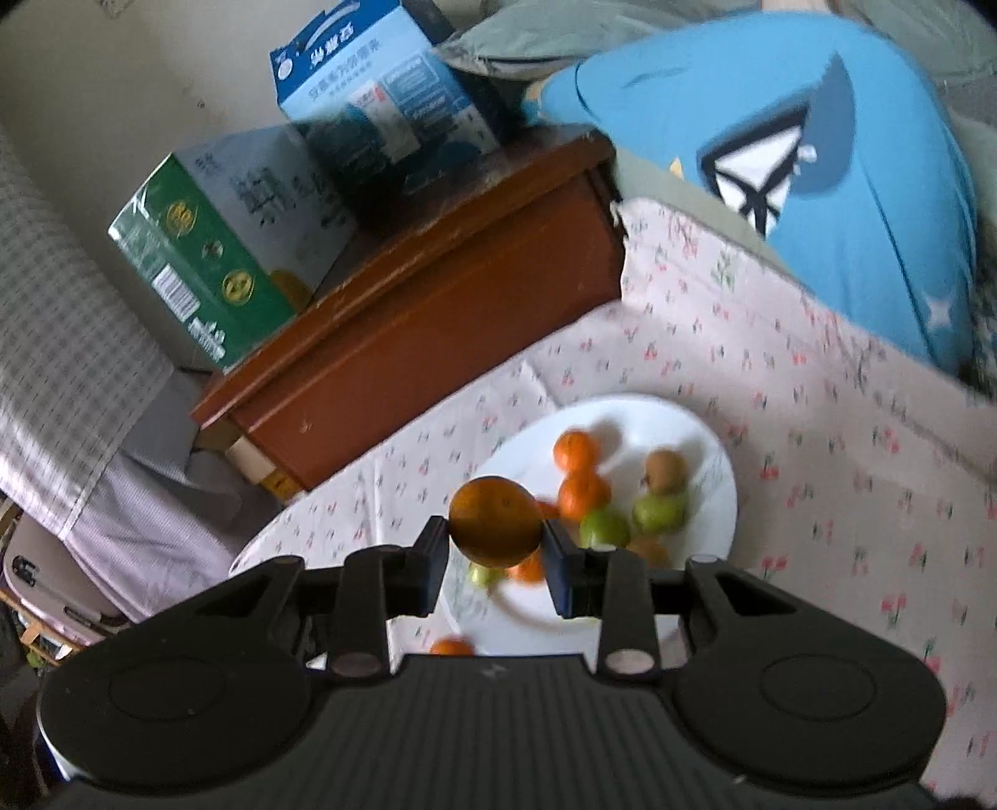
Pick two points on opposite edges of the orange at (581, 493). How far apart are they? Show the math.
Actual size ~ 3.3 cm
Edges: (559, 508), (603, 479)
Size in the image = sqrt((603 - 559)**2 + (508 - 479)**2) = 53 px
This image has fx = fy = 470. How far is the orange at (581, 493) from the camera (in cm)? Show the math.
Distance from the camera = focal length * actual size / size in the image = 470 * 3.3 / 53 = 29.3 cm
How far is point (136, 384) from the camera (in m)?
0.55
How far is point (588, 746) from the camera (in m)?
0.04
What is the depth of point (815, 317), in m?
0.20
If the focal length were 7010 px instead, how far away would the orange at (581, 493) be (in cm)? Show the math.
Distance from the camera = focal length * actual size / size in the image = 7010 * 3.3 / 53 = 436.5 cm
